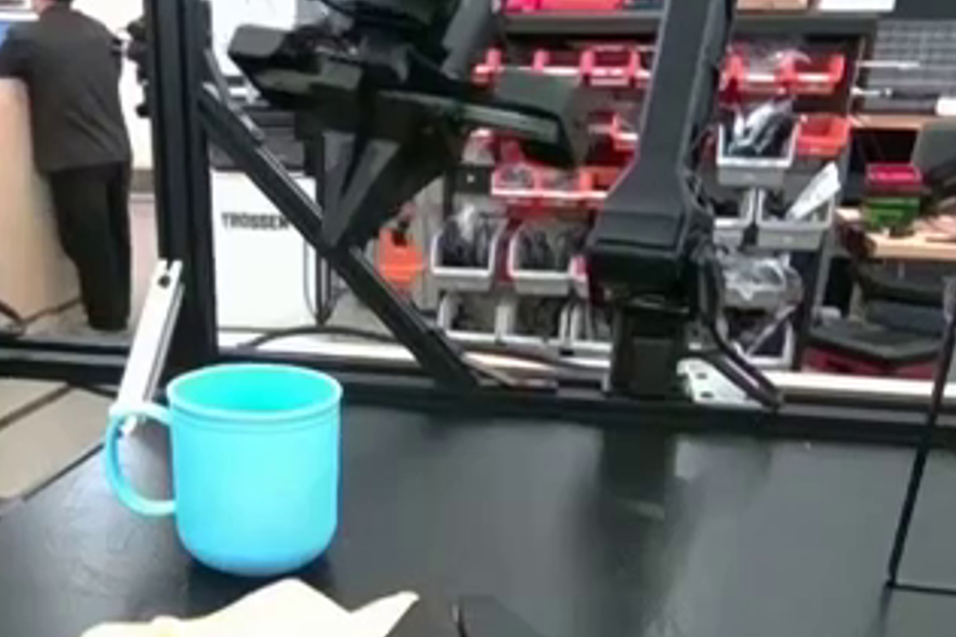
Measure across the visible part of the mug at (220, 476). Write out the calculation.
True span ≈ 10.8 cm
Edge pixels: (218, 568), (224, 364)
Apparent span = √((224 - 218)² + (568 - 364)²) = 204 px
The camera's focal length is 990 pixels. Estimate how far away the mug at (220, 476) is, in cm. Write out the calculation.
Depth = focal length · true span / apparent span = 990 · 10.8 / 204 = 52.4 cm
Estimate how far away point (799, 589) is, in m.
0.498
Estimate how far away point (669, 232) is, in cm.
67.8
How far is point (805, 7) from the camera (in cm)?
226.0
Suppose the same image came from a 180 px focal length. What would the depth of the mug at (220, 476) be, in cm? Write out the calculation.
Depth = focal length · true span / apparent span = 180 · 10.8 / 204 = 9.5 cm
